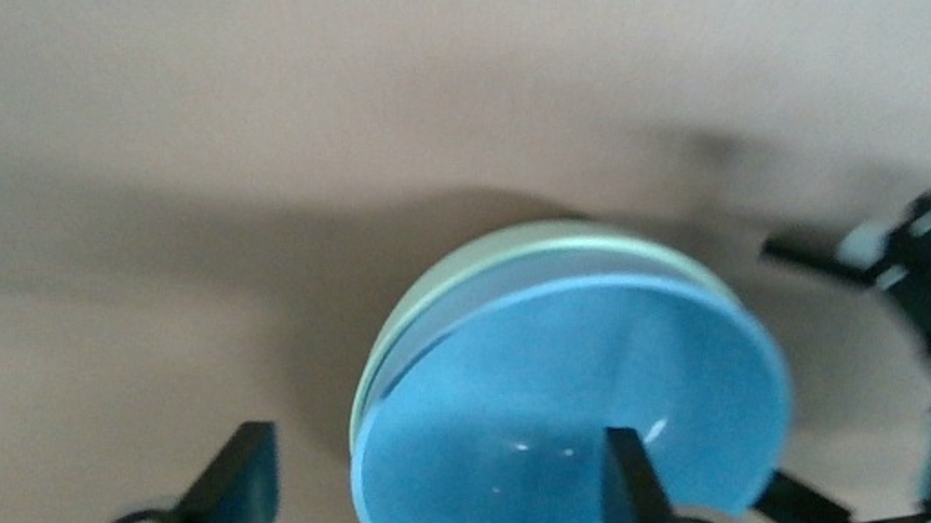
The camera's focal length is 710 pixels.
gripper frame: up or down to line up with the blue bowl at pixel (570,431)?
down
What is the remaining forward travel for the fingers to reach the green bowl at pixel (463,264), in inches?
1.9 inches
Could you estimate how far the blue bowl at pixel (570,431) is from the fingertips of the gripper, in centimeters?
11.3 centimeters
